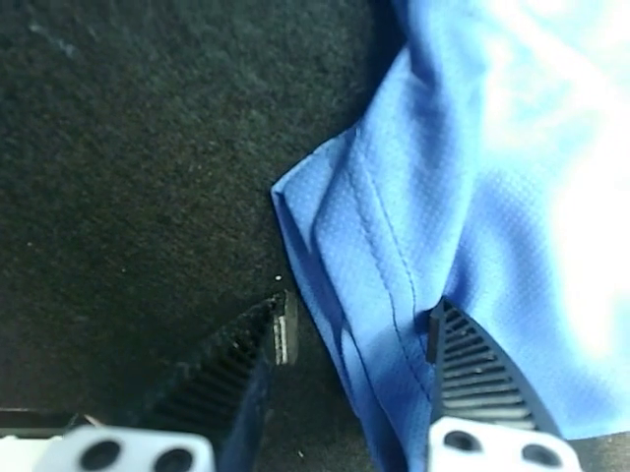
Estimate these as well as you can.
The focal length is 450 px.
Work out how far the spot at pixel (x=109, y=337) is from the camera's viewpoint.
~13.9 centimetres

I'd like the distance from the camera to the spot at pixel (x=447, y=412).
~8.4 centimetres

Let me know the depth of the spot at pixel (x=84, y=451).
~7.2 centimetres

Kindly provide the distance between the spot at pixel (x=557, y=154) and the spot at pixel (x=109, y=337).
~13.6 centimetres

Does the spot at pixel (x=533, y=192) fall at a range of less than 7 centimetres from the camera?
no

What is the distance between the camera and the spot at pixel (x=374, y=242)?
~11.4 centimetres

